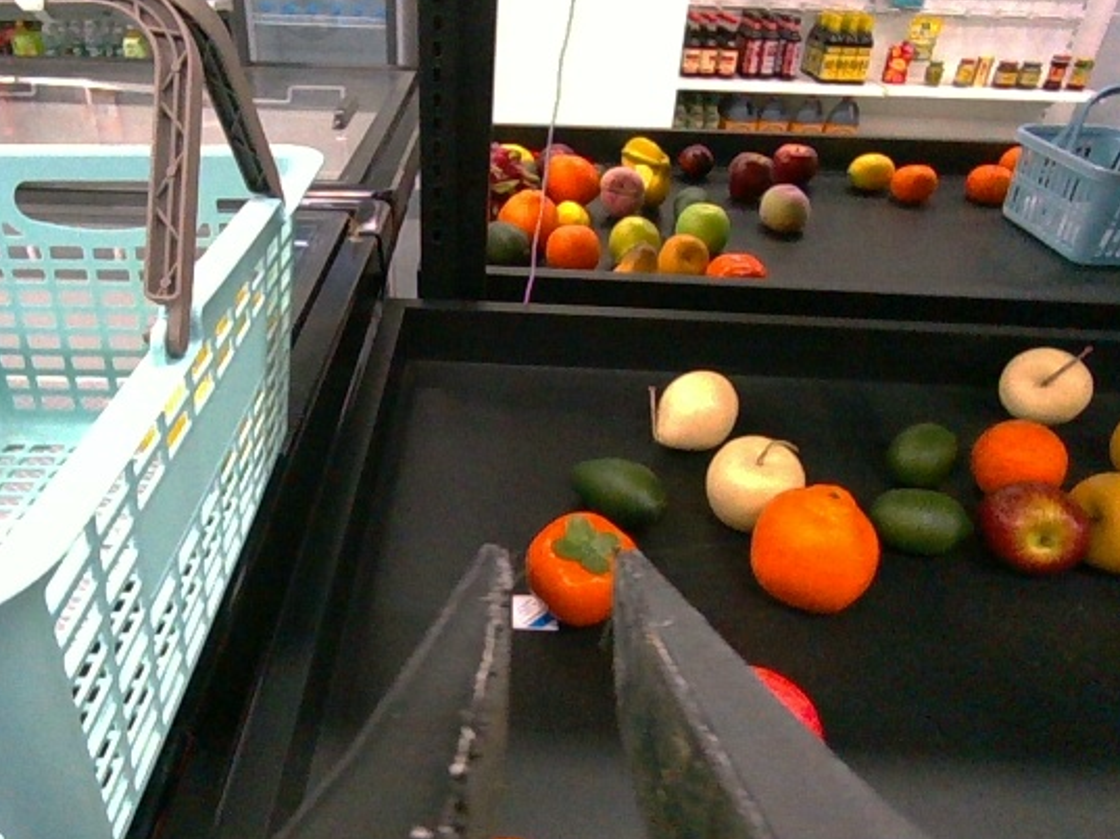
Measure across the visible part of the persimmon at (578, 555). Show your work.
Real span ≈ 8.3 cm
Opposite edges: (556, 617), (593, 515)
Span in pixels = √((593 − 556)² + (617 − 515)²) = 109 px
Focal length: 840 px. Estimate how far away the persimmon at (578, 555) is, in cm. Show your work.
Distance from the camera = focal length × real span / span in pixels = 840 × 8.3 / 109 = 64.0 cm
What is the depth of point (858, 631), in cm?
63.9
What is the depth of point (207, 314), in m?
0.297
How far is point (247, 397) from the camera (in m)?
0.421
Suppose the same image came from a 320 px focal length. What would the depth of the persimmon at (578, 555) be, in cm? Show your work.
Distance from the camera = focal length × real span / span in pixels = 320 × 8.3 / 109 = 24.4 cm
